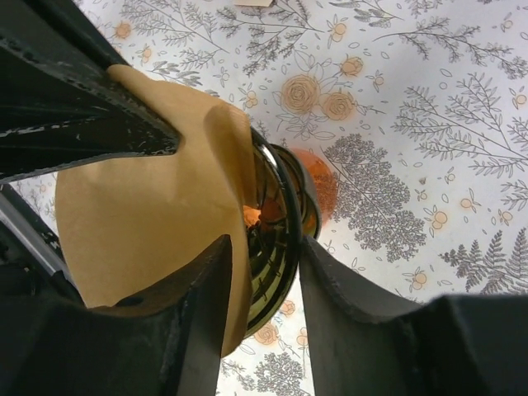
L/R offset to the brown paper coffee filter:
left by 5.7 centimetres
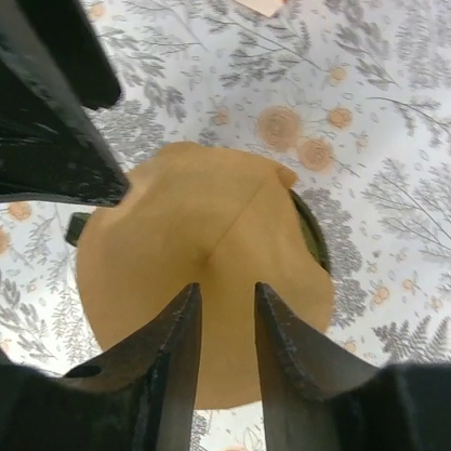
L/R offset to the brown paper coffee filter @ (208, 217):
left by 0.7 centimetres
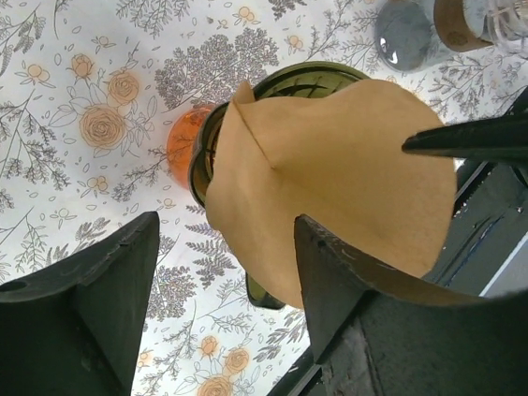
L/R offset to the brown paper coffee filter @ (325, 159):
right by 5.0 centimetres
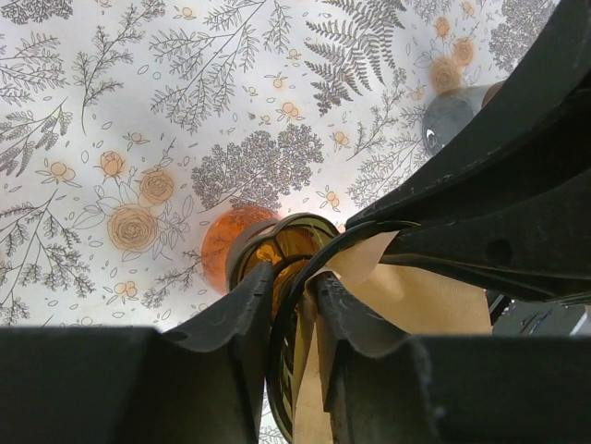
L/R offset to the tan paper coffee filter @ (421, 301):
right by 5.9 centimetres
